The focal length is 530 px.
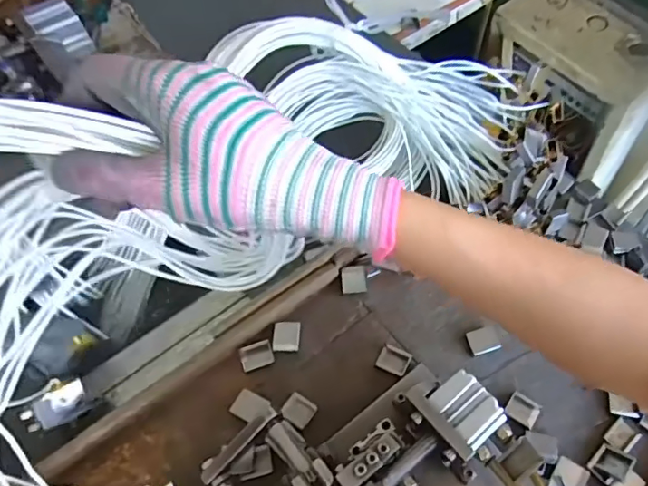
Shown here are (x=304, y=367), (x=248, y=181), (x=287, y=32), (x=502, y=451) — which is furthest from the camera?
(x=287, y=32)

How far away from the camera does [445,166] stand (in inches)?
22.15

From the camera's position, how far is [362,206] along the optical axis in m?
0.242

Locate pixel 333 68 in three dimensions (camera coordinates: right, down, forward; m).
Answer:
(0.016, -0.200, 0.633)

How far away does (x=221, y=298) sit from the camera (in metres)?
0.658

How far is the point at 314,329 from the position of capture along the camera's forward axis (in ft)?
1.883

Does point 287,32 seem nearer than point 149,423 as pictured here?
No

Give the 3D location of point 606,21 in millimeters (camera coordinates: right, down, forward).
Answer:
(504, -397, 893)

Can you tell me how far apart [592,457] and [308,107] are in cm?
51.3

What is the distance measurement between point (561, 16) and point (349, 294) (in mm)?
691

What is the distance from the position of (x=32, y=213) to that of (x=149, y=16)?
0.770 metres

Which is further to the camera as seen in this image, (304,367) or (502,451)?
(304,367)

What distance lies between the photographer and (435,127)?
0.571 m

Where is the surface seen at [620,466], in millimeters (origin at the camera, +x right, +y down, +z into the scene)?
(285, 216, 455)

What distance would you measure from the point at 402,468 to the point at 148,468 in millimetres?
252

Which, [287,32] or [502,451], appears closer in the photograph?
[502,451]

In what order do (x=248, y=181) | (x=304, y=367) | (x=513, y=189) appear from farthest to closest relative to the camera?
(x=304, y=367)
(x=513, y=189)
(x=248, y=181)

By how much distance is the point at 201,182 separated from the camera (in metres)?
0.241

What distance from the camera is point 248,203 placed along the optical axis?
9.56 inches

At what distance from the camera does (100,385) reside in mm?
587

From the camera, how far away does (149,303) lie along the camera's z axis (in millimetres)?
682

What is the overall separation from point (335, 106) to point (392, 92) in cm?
9.2

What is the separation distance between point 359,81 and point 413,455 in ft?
1.336
